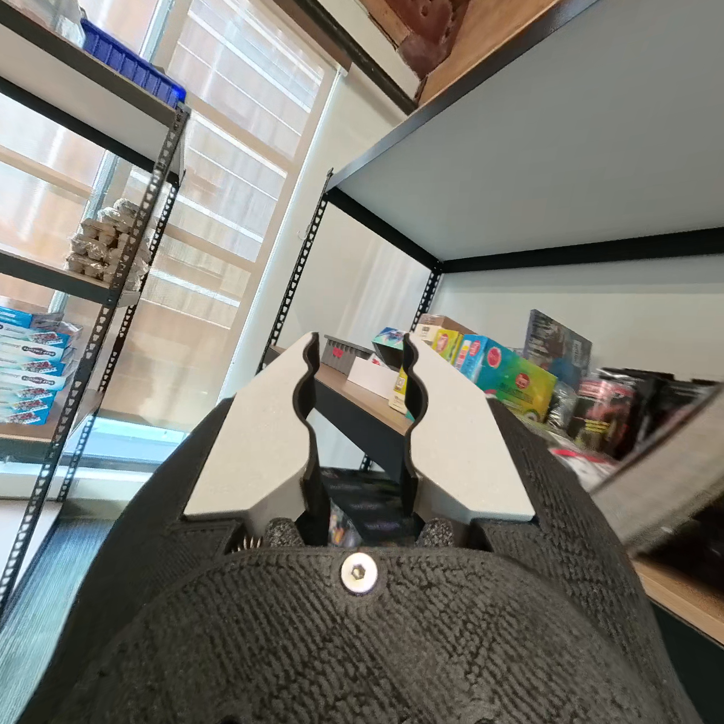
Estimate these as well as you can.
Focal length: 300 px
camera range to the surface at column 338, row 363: 1012 millimeters
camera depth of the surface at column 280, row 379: 102 millimeters
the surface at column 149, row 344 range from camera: 1569 millimeters
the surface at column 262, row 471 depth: 72 millimeters
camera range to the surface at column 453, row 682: 39 millimeters
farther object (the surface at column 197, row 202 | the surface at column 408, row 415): The surface at column 197, row 202
